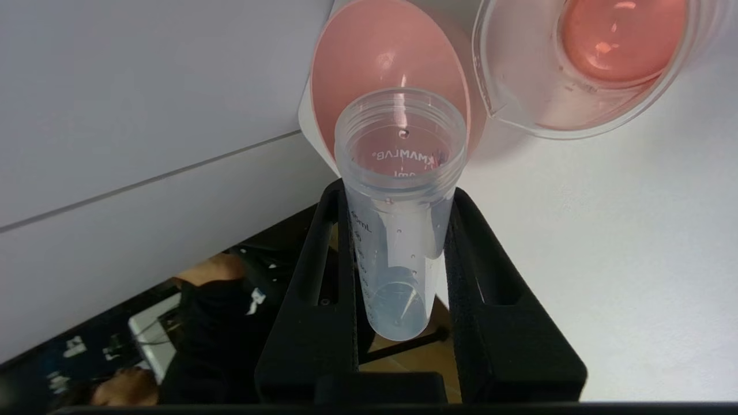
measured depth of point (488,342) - 7.0 cm
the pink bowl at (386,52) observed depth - 30.6 cm
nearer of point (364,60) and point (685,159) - point (685,159)
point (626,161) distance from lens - 24.2 cm
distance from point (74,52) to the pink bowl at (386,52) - 21.8 cm
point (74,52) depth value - 23.6 cm
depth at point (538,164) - 28.4 cm
